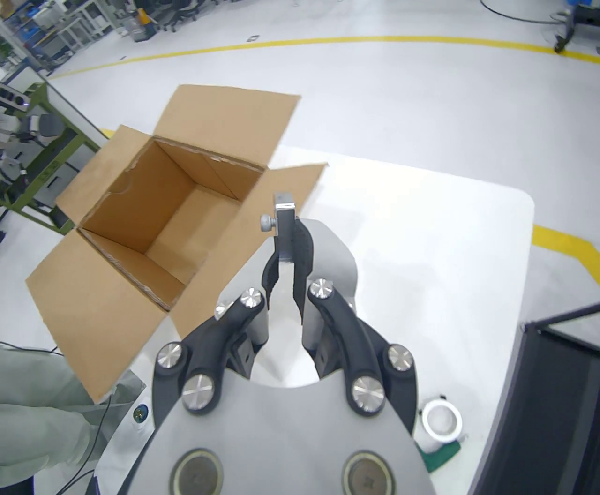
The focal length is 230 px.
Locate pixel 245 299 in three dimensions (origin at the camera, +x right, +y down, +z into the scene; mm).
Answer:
(-18, 23, 85)

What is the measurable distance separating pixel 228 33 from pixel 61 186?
2.329 metres

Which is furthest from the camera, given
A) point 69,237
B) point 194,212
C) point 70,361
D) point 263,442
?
point 194,212

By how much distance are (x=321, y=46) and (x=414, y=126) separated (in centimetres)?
119.1

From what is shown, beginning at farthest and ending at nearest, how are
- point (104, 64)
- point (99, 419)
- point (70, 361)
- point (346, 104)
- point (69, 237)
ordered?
1. point (104, 64)
2. point (346, 104)
3. point (99, 419)
4. point (69, 237)
5. point (70, 361)

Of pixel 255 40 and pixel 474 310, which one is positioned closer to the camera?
pixel 474 310

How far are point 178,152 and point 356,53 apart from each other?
1883 millimetres

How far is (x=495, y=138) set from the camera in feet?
3.589

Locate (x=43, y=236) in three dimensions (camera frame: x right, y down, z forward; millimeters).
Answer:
(-1963, -16, 1649)

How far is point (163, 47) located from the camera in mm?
2750

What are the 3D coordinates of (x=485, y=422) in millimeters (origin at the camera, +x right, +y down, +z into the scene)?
(256, 242, 259)

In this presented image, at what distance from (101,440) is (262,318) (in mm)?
1051

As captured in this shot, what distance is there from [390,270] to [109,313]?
0.418m

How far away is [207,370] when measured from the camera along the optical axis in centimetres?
6.1

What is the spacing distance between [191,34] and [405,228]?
374.2 cm

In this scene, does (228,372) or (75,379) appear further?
(75,379)

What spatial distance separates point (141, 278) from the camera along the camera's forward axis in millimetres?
340

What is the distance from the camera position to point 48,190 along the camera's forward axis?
4.892 feet

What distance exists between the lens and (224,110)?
375mm

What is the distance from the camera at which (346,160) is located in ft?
1.558

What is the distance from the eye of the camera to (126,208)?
1.522 feet

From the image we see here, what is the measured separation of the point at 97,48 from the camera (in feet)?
12.195

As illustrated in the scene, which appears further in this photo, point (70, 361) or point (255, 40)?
point (255, 40)
